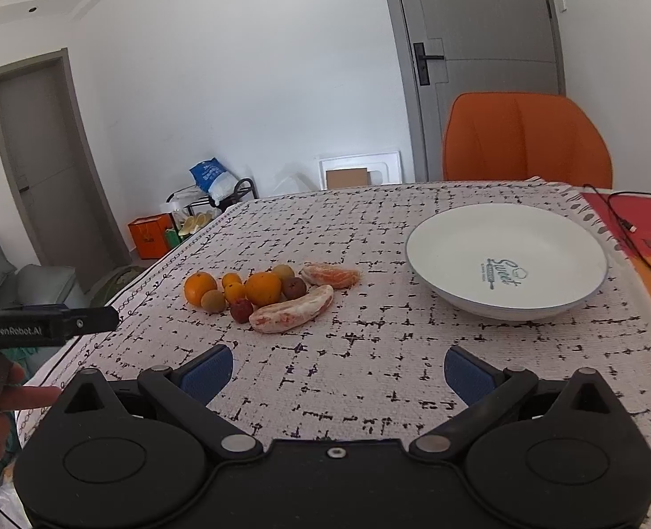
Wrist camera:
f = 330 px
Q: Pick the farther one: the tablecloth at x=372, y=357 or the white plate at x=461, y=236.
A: the white plate
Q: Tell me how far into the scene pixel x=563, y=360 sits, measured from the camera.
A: 19 cm
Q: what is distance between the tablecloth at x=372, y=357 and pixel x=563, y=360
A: 15 cm
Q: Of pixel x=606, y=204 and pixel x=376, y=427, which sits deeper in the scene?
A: pixel x=606, y=204
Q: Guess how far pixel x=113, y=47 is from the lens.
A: 174 cm
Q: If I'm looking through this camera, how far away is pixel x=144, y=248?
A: 242 cm
